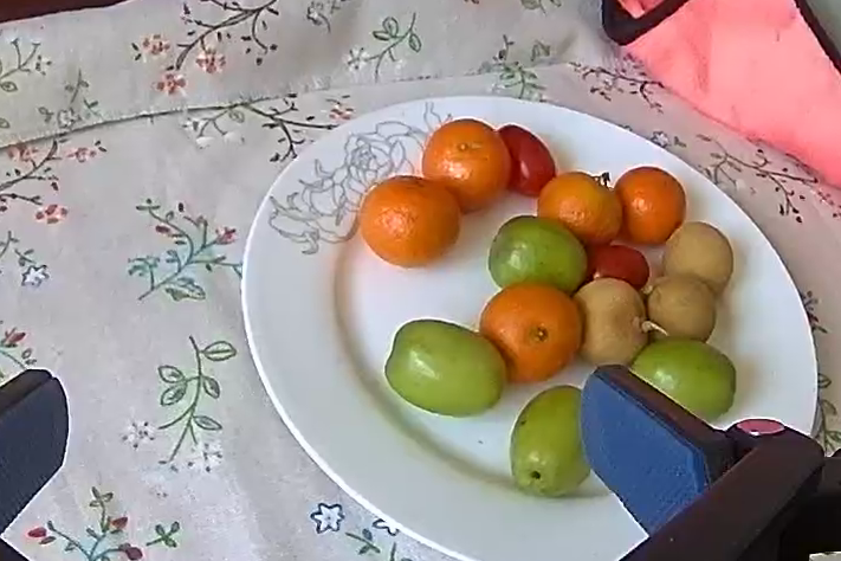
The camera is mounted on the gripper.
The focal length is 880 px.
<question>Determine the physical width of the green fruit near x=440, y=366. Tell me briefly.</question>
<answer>About 3.5 cm, judging by the image.</answer>
